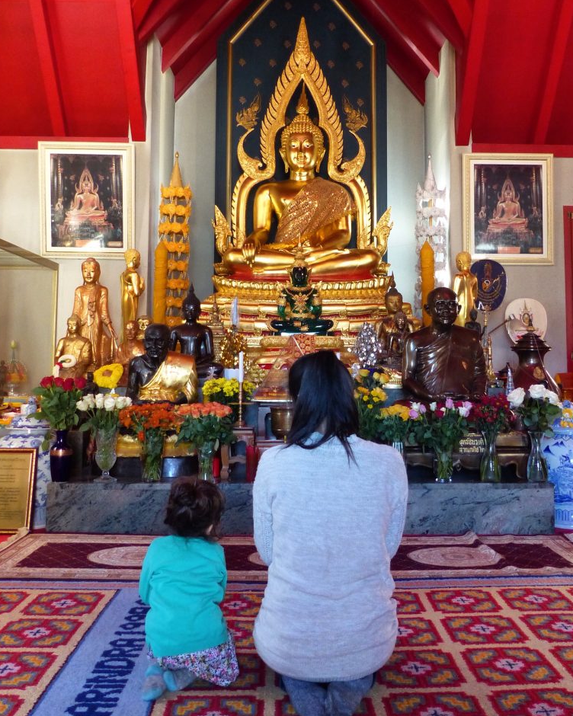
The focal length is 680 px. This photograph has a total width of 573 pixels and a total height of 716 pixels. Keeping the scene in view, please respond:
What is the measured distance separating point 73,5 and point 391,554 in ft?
20.2

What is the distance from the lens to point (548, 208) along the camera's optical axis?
22.7 feet

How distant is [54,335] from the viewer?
6632mm

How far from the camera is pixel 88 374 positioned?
18.2 feet

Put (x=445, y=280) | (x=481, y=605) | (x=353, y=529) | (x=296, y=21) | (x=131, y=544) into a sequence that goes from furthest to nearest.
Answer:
(x=296, y=21) > (x=445, y=280) > (x=131, y=544) > (x=481, y=605) > (x=353, y=529)

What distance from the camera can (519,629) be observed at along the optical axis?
2.29 m

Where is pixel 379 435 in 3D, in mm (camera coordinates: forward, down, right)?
(3911, 443, 530)

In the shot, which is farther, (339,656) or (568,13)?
(568,13)

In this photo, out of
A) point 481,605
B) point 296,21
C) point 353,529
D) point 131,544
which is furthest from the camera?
point 296,21

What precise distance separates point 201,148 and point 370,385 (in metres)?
5.05

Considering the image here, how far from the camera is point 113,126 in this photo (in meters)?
6.85

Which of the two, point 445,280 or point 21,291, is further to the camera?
point 445,280

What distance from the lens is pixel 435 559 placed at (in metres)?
3.12

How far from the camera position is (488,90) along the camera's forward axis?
21.8 feet

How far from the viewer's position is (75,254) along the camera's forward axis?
685 centimetres

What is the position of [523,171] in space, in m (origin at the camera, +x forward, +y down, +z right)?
(6.94, -1.90, 2.42)

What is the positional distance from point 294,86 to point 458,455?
558 cm

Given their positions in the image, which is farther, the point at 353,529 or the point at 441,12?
the point at 441,12

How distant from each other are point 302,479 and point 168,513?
0.47 metres

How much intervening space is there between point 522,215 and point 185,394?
4383 mm

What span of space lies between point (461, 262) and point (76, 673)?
5.23 meters

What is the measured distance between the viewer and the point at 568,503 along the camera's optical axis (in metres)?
3.78

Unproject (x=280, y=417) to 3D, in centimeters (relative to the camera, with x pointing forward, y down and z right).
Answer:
(415, 36, -3)
